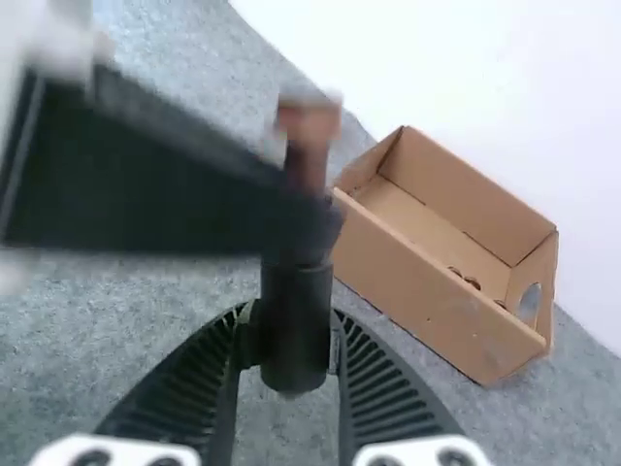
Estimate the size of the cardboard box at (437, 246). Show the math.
Physical size ≈ 19.9 cm
Edges: (341, 174), (551, 331)
Size in pixels = √((551 − 341)² + (331 − 174)²) = 262 px
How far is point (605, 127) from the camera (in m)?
0.407
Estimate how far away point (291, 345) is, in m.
0.120
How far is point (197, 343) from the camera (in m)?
0.105
